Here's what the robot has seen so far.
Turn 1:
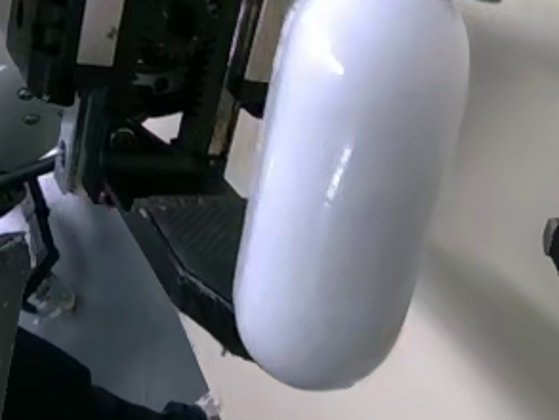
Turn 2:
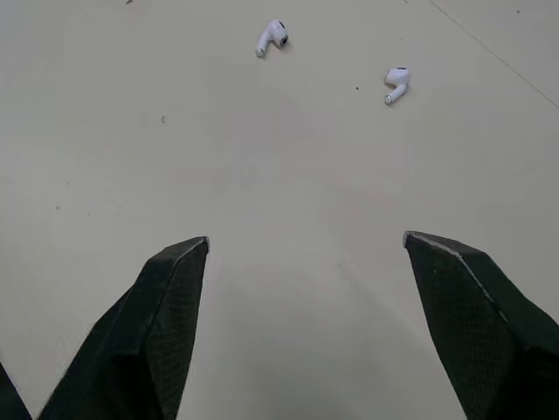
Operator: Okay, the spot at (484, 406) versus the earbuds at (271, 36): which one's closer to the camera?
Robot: the spot at (484, 406)
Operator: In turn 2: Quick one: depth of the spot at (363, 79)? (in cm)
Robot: 23.7 cm
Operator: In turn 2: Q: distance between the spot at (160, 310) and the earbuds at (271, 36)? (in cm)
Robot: 21.6 cm
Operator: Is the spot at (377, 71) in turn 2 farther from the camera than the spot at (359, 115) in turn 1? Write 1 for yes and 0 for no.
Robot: 1
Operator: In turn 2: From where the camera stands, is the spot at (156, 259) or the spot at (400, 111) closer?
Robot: the spot at (156, 259)
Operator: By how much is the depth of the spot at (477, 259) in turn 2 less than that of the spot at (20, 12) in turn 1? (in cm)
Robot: 8.0 cm
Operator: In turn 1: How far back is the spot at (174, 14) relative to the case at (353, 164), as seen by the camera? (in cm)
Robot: 7.6 cm
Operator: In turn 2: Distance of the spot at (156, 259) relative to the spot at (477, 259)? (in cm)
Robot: 7.1 cm
